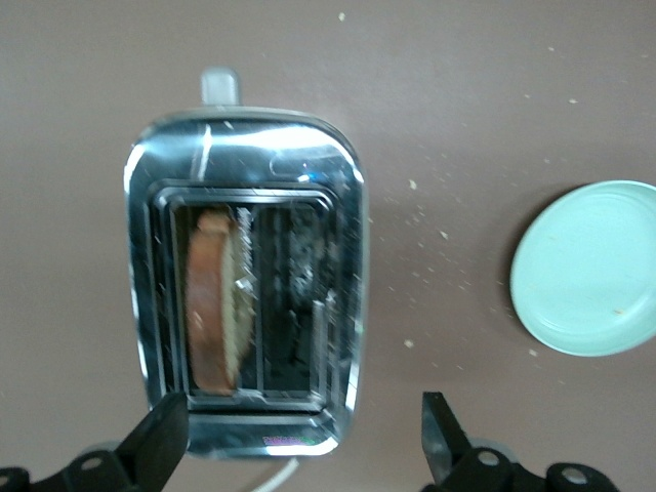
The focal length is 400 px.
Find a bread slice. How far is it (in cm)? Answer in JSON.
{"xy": [219, 310], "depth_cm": 21.2}
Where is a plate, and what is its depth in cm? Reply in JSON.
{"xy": [584, 263], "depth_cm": 44.0}
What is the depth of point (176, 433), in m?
0.14
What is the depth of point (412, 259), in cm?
44.1
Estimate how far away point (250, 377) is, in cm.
27.2
